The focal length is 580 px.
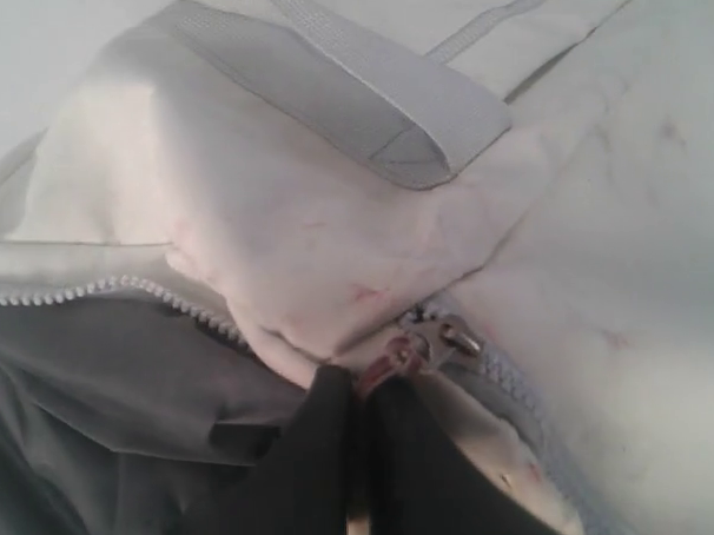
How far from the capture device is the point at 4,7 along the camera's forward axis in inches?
9.95

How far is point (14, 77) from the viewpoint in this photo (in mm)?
247

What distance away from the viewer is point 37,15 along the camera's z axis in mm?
255

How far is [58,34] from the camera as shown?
10.02 inches
